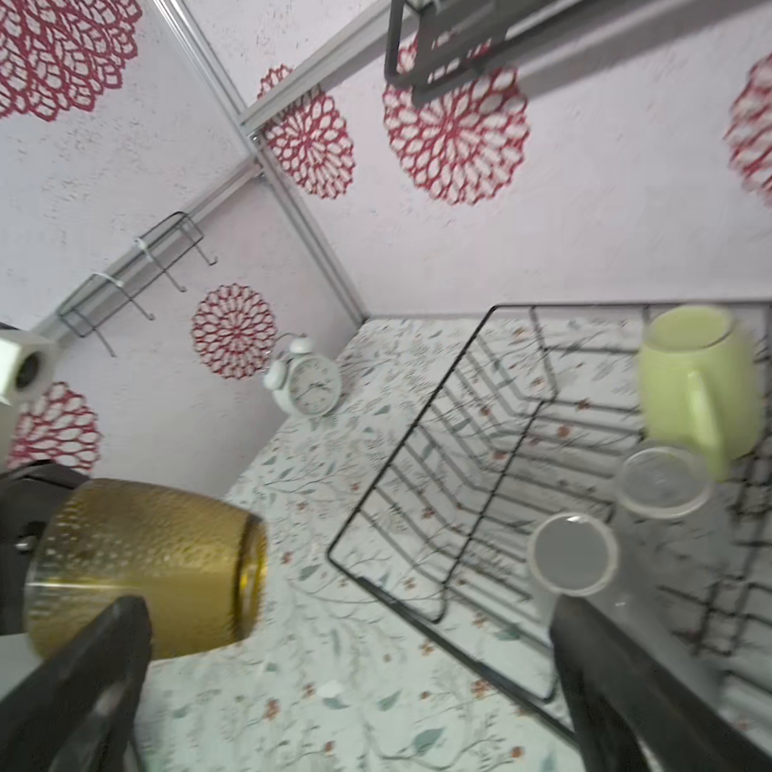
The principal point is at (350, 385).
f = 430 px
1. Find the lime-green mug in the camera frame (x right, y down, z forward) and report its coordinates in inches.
[10.1, 0.7, 12.4]
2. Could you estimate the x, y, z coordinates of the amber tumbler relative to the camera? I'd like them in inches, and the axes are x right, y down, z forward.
[-2.9, 2.4, 6.8]
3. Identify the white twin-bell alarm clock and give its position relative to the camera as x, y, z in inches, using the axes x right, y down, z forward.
[-3.2, -0.1, 28.3]
